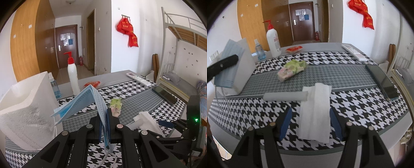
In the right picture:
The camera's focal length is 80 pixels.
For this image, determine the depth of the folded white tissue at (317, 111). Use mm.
136
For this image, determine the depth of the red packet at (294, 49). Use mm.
328
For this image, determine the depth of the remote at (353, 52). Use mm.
285
